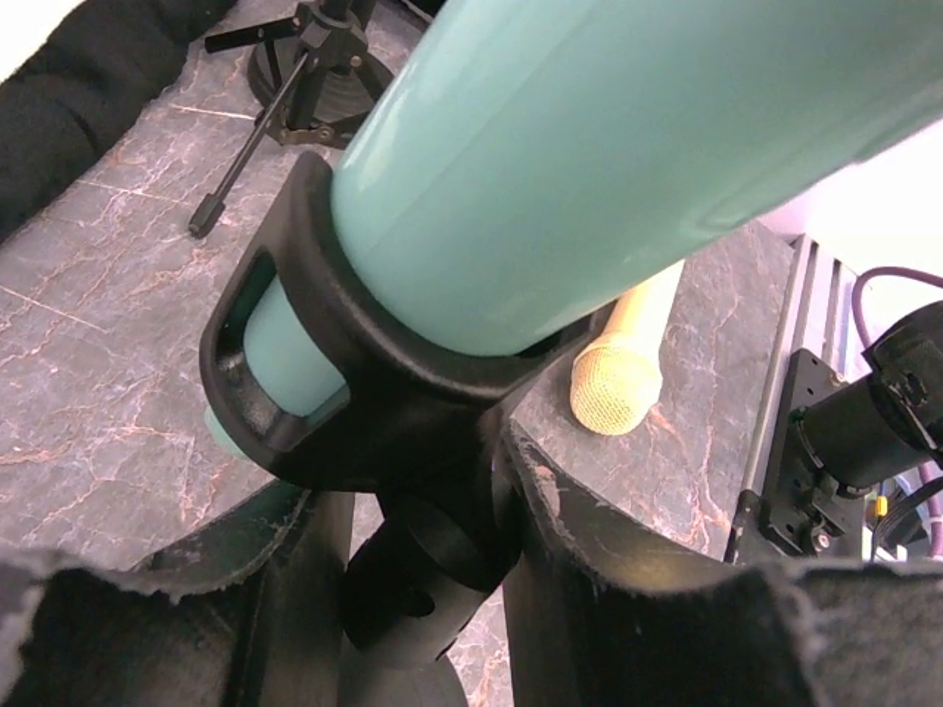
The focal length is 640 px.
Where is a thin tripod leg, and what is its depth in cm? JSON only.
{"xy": [209, 209], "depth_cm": 32.1}
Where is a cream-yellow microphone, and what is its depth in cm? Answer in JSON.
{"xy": [618, 376], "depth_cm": 34.1}
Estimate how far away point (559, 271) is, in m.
0.071
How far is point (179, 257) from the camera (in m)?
0.313
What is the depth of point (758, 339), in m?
0.504
